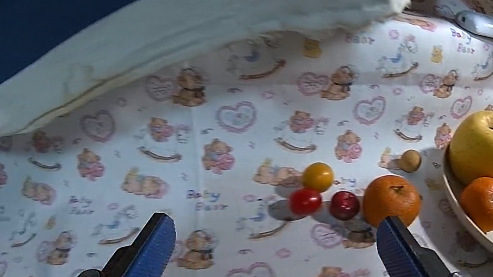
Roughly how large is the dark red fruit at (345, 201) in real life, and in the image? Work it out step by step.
Real size ≈ 2.5 cm
Opposite edges: (342, 220), (348, 191)
Apparent size = sqrt((348 - 342)^2 + (220 - 191)^2) = 30 px
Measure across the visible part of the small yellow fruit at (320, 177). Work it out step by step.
Real size ≈ 2.8 cm
Opposite edges: (304, 171), (333, 182)
Apparent size = sqrt((333 - 304)^2 + (182 - 171)^2) = 31 px
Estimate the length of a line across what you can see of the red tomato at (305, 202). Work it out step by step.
Real size ≈ 2.8 cm
Opposite edges: (288, 202), (322, 202)
Apparent size = 322 - 288 = 34 px
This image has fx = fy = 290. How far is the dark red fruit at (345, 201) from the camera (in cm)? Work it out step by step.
Depth = focal length * real size / apparent size = 290 * 2.5 / 30 = 24.2 cm
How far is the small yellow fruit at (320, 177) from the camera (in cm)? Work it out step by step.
Depth = focal length * real size / apparent size = 290 * 2.8 / 31 = 26.2 cm
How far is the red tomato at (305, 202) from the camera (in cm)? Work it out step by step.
Depth = focal length * real size / apparent size = 290 * 2.8 / 34 = 23.9 cm
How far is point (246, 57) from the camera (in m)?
0.23
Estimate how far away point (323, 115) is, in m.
0.28
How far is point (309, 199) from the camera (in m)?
0.24
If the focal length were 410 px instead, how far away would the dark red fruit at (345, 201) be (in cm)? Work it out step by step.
Depth = focal length * real size / apparent size = 410 * 2.5 / 30 = 34.2 cm
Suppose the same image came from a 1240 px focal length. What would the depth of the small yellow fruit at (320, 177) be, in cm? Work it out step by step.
Depth = focal length * real size / apparent size = 1240 * 2.8 / 31 = 112.0 cm
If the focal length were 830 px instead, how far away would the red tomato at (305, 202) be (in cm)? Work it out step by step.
Depth = focal length * real size / apparent size = 830 * 2.8 / 34 = 68.4 cm
